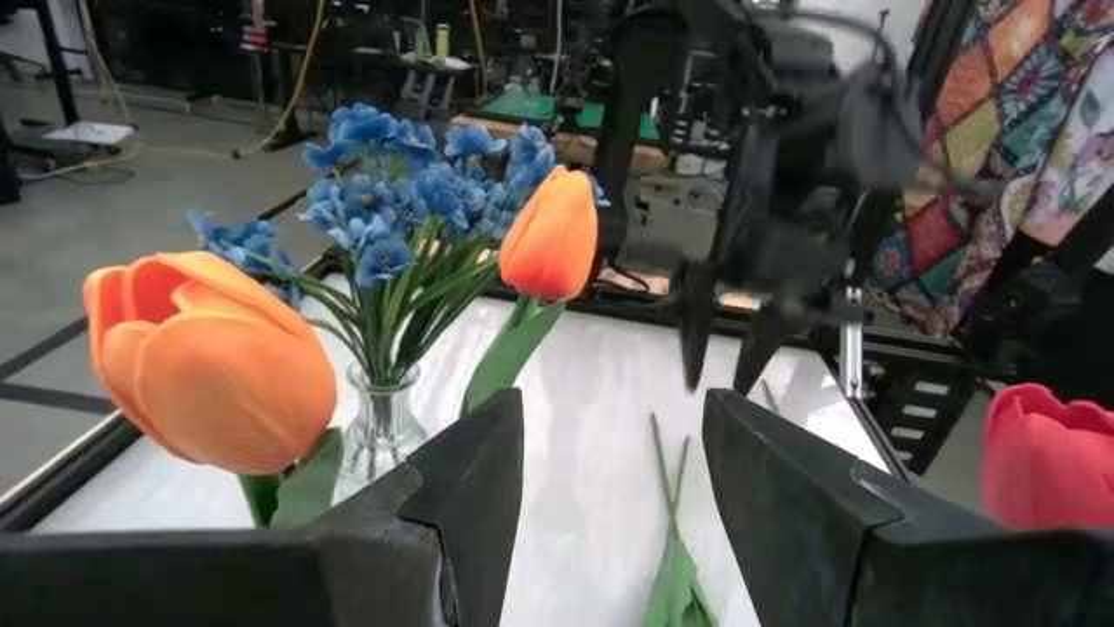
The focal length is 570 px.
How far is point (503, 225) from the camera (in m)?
0.339
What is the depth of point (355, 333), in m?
0.372
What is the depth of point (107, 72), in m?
4.233
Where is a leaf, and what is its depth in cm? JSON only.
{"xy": [307, 486], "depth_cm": 12.7}
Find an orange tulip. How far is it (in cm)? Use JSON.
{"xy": [211, 363], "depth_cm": 8.5}
